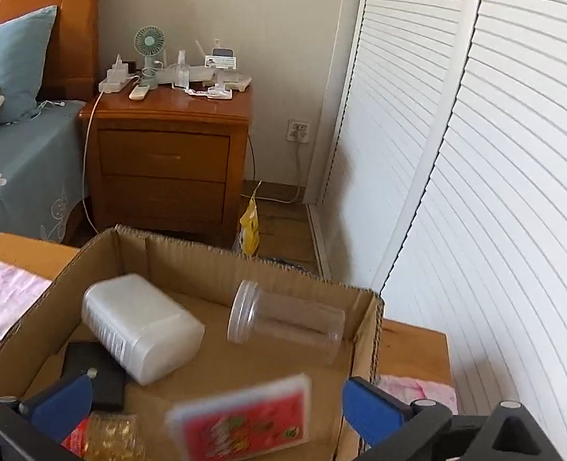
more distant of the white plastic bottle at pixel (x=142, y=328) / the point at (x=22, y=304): the point at (x=22, y=304)
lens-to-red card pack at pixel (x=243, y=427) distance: 217 mm
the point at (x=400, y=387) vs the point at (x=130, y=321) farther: the point at (x=400, y=387)
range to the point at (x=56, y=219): 894 mm
